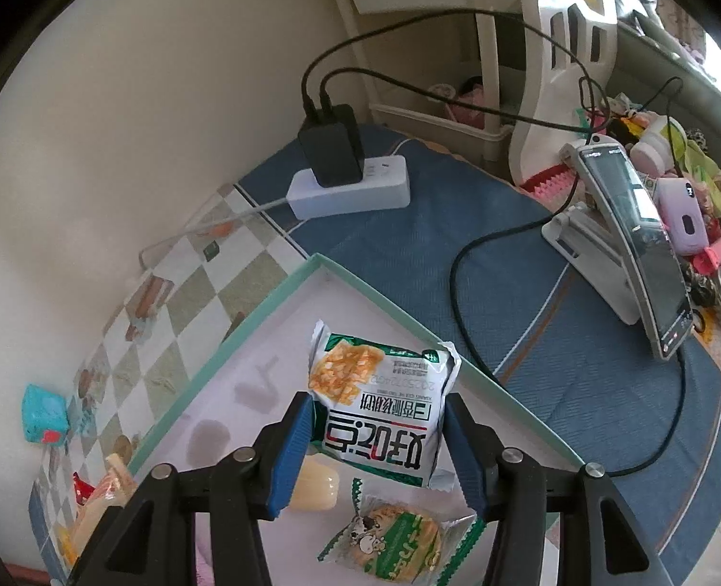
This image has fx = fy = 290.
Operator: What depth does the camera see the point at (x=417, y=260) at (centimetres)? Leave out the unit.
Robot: 22.8
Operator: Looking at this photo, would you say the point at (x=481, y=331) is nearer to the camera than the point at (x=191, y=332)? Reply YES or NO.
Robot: YES
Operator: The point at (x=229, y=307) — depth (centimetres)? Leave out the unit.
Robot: 25.5
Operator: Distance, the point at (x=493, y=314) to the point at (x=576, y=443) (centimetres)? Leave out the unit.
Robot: 10.8
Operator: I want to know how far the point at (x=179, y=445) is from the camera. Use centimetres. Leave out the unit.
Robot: 19.4
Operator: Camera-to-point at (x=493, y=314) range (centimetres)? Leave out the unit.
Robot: 19.0
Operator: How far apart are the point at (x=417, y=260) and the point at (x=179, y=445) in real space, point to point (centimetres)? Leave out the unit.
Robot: 25.8
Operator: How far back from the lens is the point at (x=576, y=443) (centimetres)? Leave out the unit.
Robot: 13.0
